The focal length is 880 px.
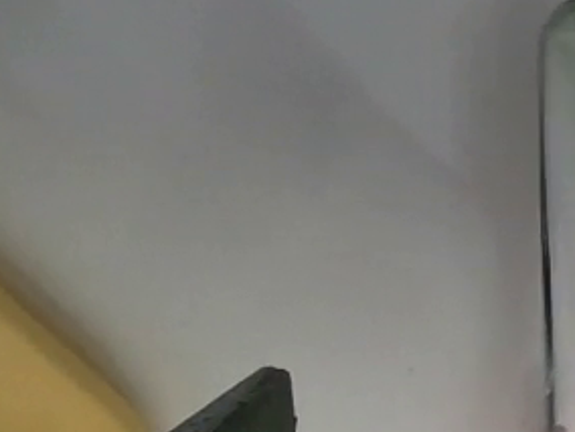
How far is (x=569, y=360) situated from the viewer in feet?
0.58

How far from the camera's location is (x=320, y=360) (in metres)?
0.20

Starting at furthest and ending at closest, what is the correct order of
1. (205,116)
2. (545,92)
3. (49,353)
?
(49,353), (205,116), (545,92)

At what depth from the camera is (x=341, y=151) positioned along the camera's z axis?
0.19 meters

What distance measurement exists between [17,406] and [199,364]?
0.05 meters

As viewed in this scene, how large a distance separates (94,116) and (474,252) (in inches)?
3.42

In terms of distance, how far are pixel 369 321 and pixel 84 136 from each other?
0.07 meters

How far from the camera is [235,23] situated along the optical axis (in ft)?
0.62

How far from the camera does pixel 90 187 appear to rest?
0.21 meters

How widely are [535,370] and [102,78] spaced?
0.11 metres

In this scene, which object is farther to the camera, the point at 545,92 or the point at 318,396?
the point at 318,396

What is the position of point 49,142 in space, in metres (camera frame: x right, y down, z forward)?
(-0.050, -0.015, 0.208)

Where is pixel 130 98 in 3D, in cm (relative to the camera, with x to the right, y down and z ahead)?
(-3.2, -2.4, 20.0)

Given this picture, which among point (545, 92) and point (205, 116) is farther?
point (205, 116)

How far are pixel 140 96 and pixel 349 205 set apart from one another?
0.164 ft

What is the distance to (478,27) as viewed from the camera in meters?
0.17

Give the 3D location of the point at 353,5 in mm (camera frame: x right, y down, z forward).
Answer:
(14, -42, 180)

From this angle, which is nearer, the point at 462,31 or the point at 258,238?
the point at 462,31

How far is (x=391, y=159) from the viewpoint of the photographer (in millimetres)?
183

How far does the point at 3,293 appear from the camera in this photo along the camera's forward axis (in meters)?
0.22

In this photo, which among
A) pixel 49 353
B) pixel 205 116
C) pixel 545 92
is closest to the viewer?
pixel 545 92

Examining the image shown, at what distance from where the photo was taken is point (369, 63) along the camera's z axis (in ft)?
0.59
